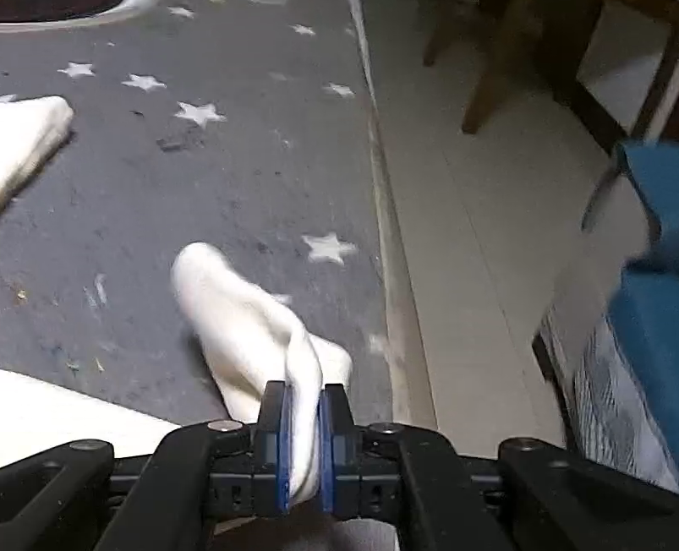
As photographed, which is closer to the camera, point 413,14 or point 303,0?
point 303,0

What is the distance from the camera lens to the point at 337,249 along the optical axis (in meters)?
0.289

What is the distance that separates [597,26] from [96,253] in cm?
305.6

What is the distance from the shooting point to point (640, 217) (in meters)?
0.997

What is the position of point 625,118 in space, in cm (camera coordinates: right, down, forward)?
(123.1, -65.4, 243.5)

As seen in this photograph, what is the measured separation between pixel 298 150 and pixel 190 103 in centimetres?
7.7

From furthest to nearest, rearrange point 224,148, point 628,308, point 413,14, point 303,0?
point 413,14, point 628,308, point 303,0, point 224,148

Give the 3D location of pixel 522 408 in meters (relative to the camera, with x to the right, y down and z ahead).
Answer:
(0.370, 0.270, 1.216)

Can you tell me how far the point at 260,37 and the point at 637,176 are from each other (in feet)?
2.567

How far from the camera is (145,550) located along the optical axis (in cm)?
6.1

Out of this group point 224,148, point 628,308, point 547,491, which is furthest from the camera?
point 628,308

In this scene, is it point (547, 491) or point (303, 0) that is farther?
point (303, 0)

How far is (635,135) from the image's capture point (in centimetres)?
233.2

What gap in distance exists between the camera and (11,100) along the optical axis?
318mm

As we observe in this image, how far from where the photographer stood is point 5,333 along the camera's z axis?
0.195 m

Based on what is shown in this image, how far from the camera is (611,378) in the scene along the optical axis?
0.951 meters

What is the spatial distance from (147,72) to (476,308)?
46.32 inches

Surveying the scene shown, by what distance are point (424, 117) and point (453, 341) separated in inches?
47.84

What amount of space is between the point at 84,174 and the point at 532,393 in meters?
1.151

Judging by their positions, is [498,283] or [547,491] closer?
[547,491]

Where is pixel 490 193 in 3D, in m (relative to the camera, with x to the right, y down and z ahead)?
(0.483, -0.259, 1.952)

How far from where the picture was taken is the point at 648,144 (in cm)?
105.7

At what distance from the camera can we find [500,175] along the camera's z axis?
2.078 m
